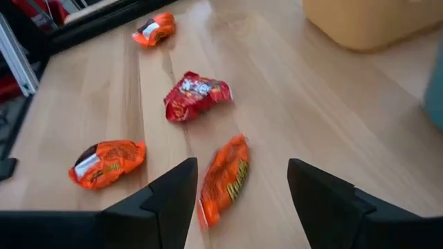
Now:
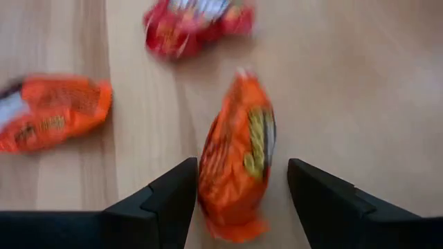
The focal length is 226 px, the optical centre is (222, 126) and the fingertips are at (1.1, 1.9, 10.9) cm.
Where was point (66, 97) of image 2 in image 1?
[120, 151]
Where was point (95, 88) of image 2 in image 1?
[136, 144]
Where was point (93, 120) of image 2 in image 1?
[135, 163]
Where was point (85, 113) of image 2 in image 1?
[131, 160]
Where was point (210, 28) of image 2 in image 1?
[203, 100]
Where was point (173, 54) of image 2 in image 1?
[182, 119]
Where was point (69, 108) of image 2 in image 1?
[122, 158]
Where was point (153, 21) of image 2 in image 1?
[170, 101]
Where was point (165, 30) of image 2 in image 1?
[176, 105]
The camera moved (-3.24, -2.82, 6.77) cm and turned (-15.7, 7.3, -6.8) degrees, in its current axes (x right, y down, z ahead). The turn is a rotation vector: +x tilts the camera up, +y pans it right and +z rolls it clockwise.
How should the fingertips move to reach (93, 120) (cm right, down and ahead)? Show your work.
Same point in image 1: (135, 163)
Lens distortion: small
Corrected for the turn = (135, 163) rotated by (15.7, -7.3, 6.8) degrees = (100, 88)
Parallax in y = 88 - 120 = -32 px
Pixels from centre = 88 - 126 = -38 px
Depth = (focal length × move down - pixels from centre × move ahead) / parallax = (226 × (-2.82) - (-38) × 6.77) / (-32) = (-637.32 - (-257.26)) / (-32) = -380.06 / (-32) = 11.9 cm
Right of the camera = (x - centre x) × depth / focal length = (93 - 222) × 11.9 / 226 = -6.8 cm
Down from the camera = (y - centre y) × depth / focal length = (120 - 126) × 11.9 / 226 = -0.3 cm
From the fingertips = (right, down, depth) - fingertips = (-6.8, -0.3, 11.9) - (1.1, 1.9, 10.9) = (-7.9, -2.2, 1.0) cm
If I closed now, would that point be between the fingertips? no
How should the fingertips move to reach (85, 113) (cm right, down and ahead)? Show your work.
Same point in image 1: (131, 160)
Lens distortion: small
Corrected for the turn = (131, 160) rotated by (15.7, -7.3, 6.8) degrees = (95, 84)
Parallax in y = 84 - 113 = -29 px
Pixels from centre = 84 - 126 = -42 px
Depth = (focal length × move down - pixels from centre × move ahead) / parallax = (226 × (-2.82) - (-42) × 6.77) / (-29) = (-637.32 - (-284.34)) / (-29) = -352.98 / (-29) = 12.2 cm
Right of the camera = (x - centre x) × depth / focal length = (85 - 222) × 12.2 / 226 = -7.4 cm
Down from the camera = (y - centre y) × depth / focal length = (113 - 126) × 12.2 / 226 = -0.7 cm
From the fingertips = (right, down, depth) - fingertips = (-7.4, -0.7, 12.2) - (1.1, 1.9, 10.9) = (-8.5, -2.6, 1.3) cm
If I closed now, would that point be between the fingertips? no
